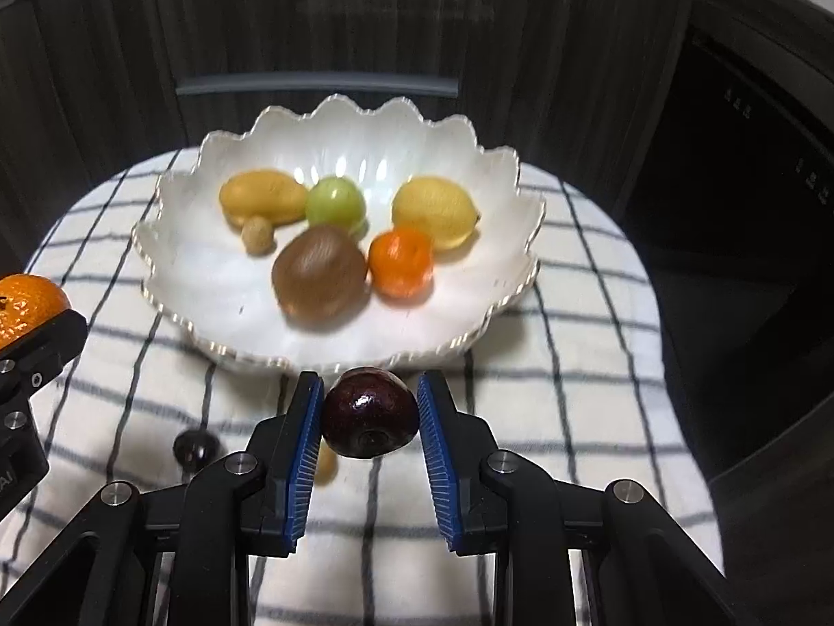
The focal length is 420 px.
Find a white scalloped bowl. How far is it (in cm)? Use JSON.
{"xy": [205, 281], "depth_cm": 30.1}
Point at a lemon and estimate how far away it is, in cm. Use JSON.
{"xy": [429, 204], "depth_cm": 29.4}
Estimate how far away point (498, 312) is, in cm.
22.5
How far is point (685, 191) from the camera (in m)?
0.613
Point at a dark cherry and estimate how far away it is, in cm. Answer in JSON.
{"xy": [368, 414], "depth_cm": 11.0}
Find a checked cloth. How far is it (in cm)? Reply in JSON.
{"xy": [372, 605], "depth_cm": 16.6}
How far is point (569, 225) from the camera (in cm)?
36.1
